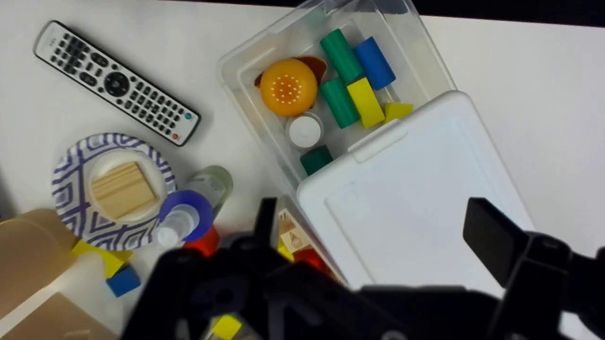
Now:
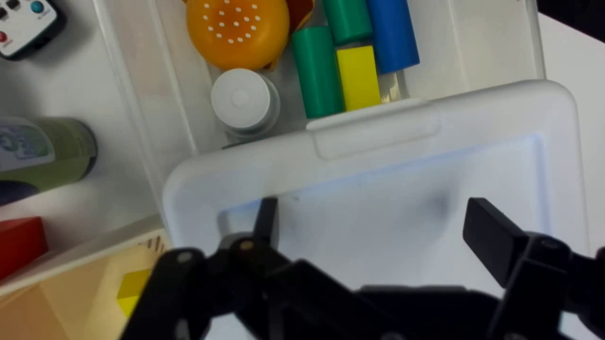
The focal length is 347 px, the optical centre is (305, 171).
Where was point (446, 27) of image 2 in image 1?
[407, 47]
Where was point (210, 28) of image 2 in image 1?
[277, 99]
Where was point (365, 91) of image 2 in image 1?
[369, 104]
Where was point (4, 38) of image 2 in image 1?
[176, 137]
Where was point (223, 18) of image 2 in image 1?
[282, 92]
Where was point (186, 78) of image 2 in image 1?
[268, 126]
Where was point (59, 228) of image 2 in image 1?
[224, 227]
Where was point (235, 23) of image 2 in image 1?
[289, 93]
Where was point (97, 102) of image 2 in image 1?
[225, 154]
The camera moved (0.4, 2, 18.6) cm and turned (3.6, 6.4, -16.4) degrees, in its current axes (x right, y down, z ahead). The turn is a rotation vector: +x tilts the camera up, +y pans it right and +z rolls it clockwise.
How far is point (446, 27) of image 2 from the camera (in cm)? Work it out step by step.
In image 1: (407, 47)
Lens distortion: small
Corrected for the turn = (407, 47) rotated by (-3.6, -6.4, 16.4) degrees = (391, 101)
Shift in y = 101 - 27 = 74 px
Pixels from centre = 101 - 171 = -70 px
Depth = (focal length * move down - pixels from centre * move ahead) / shift = (347 * 2 - (-70) * 18.6) / 74 = (694 - (-1302)) / 74 = 1996 / 74 = 27.0 cm
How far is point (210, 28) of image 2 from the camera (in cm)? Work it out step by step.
In image 1: (277, 99)
Lens distortion: small
Corrected for the turn = (277, 99) rotated by (-3.6, -6.4, 16.4) degrees = (257, 110)
Shift in y = 110 - 28 = 82 px
Pixels from centre = 110 - 171 = -61 px
Depth = (focal length * move down - pixels from centre * move ahead) / shift = (347 * 2 - (-61) * 18.6) / 82 = (694 - (-1134.6)) / 82 = 1828.6 / 82 = 22.3 cm
